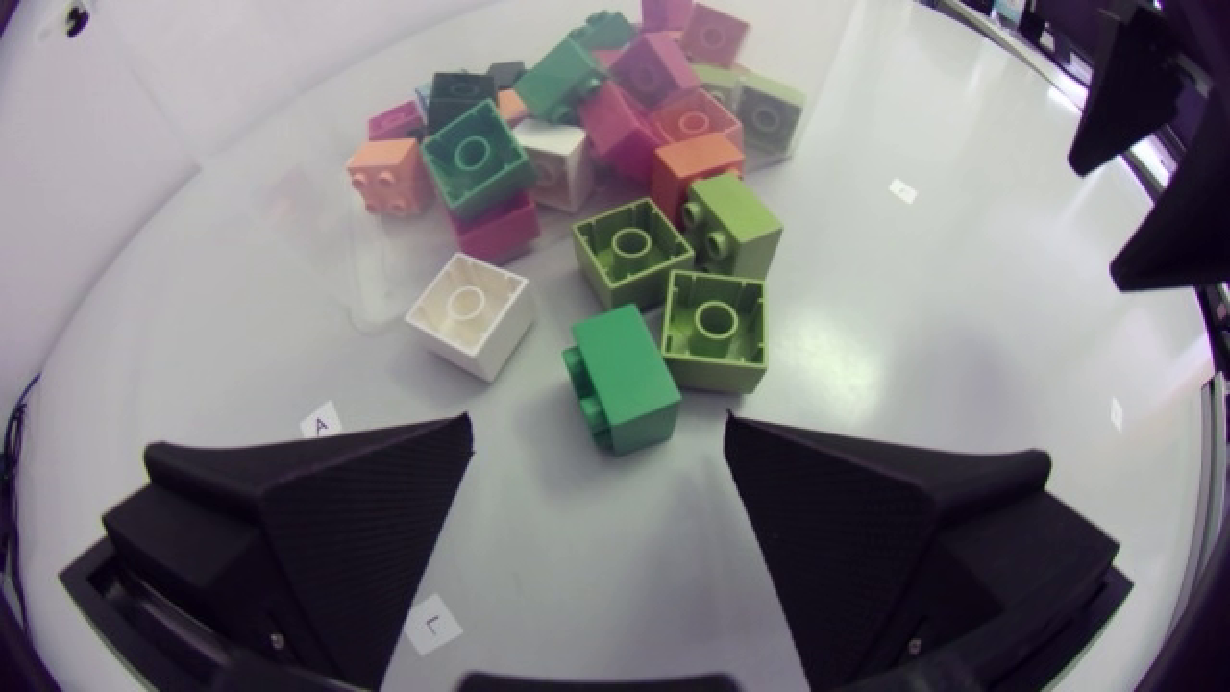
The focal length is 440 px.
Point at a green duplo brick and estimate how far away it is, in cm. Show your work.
Pixel: (629, 243)
Endpoints: (616, 208), (654, 304)
Apparent span = sqrt((654 - 616)^2 + (304 - 208)^2) = 103 px
True span ≈ 3.7 cm
Depth = focal length * true span / apparent span = 440 * 3.7 / 103 = 15.8 cm
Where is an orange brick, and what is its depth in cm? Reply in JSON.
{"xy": [702, 156], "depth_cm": 15.6}
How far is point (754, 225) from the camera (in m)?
0.14
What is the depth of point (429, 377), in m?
0.15
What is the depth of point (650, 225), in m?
0.16
